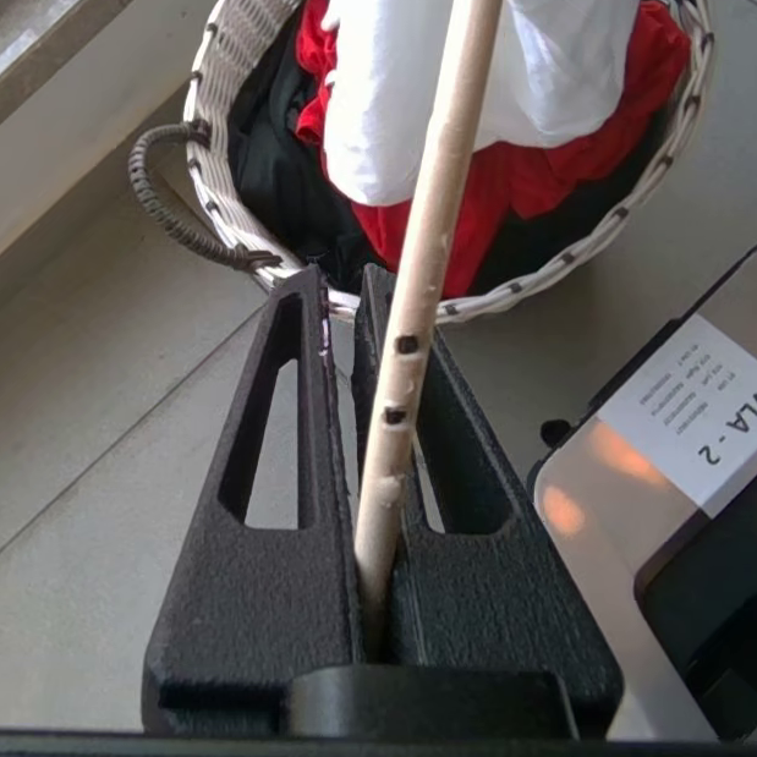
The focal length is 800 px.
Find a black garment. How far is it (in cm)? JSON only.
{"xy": [532, 239], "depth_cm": 55.8}
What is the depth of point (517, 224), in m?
0.557
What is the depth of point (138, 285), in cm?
98.2
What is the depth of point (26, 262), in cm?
99.0
